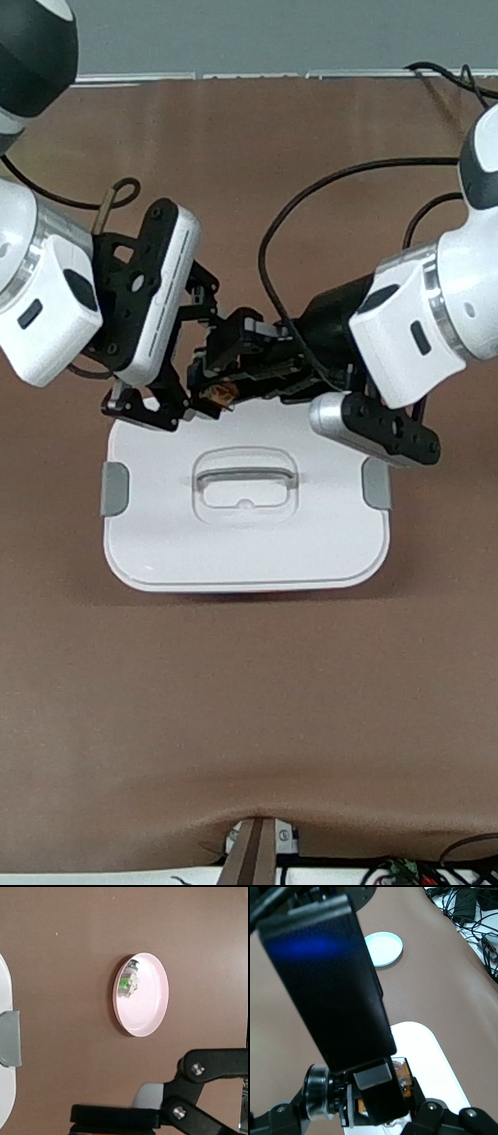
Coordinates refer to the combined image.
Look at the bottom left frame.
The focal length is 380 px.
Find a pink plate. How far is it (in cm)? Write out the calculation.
Location: (146, 998)
Opposite edges: (140, 953), (140, 1036)
Span in pixels = 1036 - 953 = 83 px
Physical span: about 17.8 cm
Distance = focal length * physical span / span in pixels = 380 * 17.8 / 83 = 81.5 cm
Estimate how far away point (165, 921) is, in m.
0.881
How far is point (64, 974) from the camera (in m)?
0.668
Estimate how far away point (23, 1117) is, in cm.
63.4
